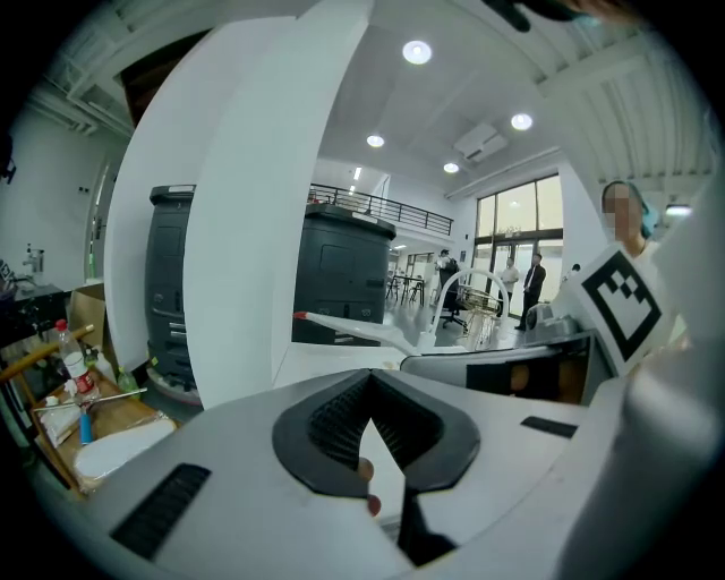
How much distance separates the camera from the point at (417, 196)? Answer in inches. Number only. 226.4
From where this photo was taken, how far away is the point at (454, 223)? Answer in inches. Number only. 239.6
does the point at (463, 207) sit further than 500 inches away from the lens No.
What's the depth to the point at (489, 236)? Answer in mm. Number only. 4953
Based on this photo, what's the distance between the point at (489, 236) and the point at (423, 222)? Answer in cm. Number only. 243.0
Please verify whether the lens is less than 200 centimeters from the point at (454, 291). No.
